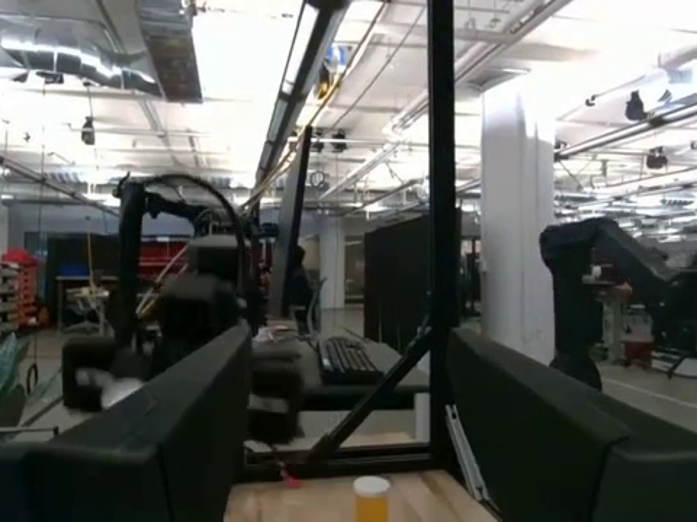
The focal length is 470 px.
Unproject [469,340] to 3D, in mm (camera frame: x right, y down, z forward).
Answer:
(24, 16, 97)

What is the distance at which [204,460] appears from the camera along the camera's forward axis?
7.1 cm

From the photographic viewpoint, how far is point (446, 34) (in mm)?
688

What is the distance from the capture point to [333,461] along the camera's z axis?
0.655 metres

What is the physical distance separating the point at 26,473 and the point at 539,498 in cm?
7.0

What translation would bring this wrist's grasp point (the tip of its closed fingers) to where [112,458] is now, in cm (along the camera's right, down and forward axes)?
(-2.5, 0.0, -6.4)

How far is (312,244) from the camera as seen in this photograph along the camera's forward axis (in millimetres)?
4459

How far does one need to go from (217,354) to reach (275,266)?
1.030m

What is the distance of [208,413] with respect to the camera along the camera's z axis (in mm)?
73

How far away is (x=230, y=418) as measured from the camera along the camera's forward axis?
0.084 meters

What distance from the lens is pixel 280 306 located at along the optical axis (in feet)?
3.551

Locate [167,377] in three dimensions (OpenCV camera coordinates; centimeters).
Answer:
(-3.0, 2.0, 7.6)

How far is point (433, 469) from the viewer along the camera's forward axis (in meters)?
0.667

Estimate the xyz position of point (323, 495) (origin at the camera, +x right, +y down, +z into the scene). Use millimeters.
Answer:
(-33, 294, 585)

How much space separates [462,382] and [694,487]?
2.00 inches

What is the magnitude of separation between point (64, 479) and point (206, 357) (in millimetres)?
48

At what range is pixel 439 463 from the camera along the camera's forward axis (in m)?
0.677

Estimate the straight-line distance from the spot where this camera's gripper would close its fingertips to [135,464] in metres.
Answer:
0.065

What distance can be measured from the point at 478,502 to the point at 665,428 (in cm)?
59.3
